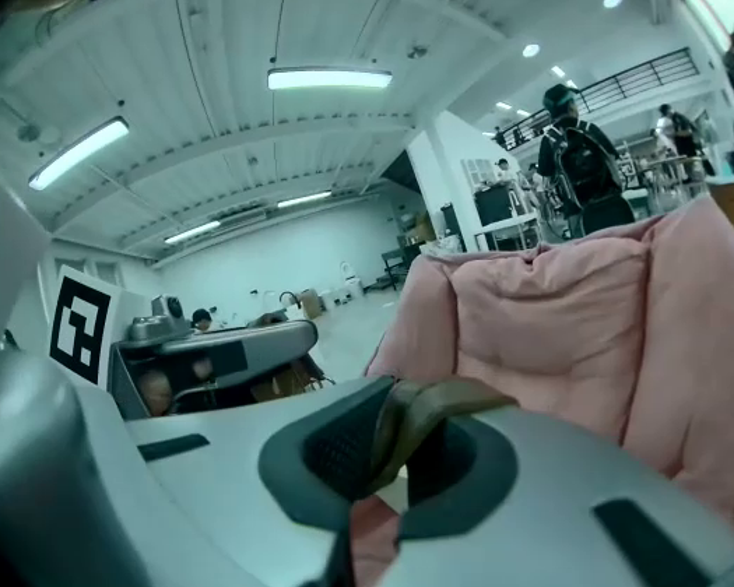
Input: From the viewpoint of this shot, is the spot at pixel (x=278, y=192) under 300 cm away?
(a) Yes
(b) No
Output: b
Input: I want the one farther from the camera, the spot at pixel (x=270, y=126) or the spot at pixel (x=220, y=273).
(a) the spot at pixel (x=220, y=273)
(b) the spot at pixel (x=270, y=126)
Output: a
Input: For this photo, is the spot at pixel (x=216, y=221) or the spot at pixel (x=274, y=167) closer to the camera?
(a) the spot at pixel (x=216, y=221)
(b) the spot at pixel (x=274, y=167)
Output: b
